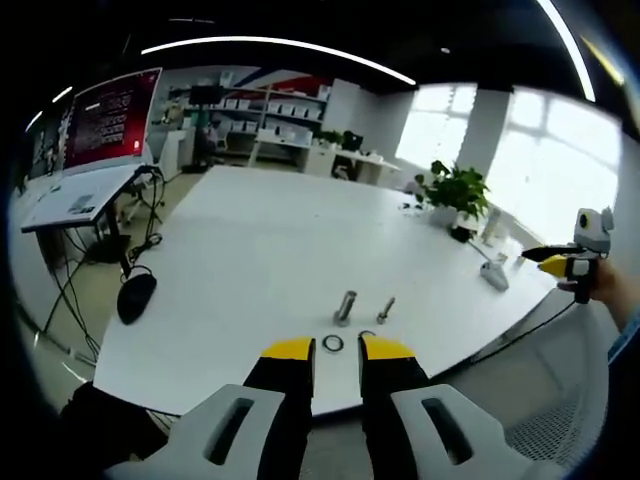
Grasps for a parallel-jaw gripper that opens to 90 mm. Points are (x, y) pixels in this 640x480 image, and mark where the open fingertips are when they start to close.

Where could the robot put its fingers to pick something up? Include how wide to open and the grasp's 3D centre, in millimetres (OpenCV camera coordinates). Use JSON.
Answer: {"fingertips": [[335, 302], [356, 310]], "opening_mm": 38, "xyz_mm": [23, 108, 348]}

